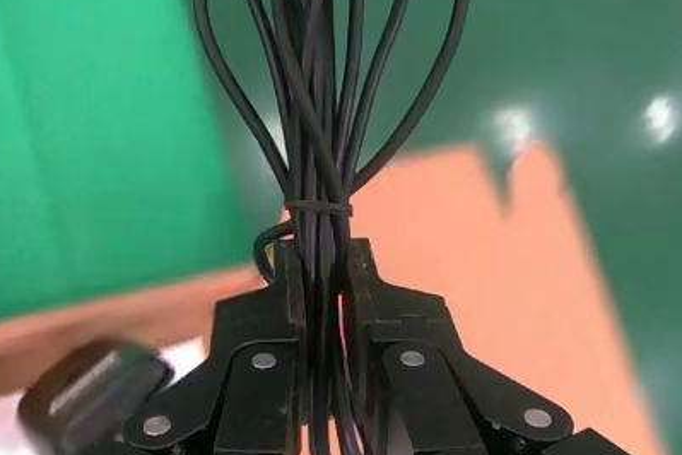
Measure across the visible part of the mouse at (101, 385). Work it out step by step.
True span: about 6.4 cm
Edge pixels: (29, 440), (152, 348)
Span in pixels = sqrt((152 - 29)^2 + (440 - 348)^2) = 154 px
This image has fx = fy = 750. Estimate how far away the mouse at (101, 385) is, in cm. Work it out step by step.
Distance from the camera = focal length * true span / span in pixels = 750 * 6.4 / 154 = 31.2 cm
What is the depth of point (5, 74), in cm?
39.0
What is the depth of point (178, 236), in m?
0.405
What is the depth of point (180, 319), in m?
0.354
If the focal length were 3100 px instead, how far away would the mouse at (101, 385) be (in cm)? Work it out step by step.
Distance from the camera = focal length * true span / span in pixels = 3100 * 6.4 / 154 = 128.8 cm
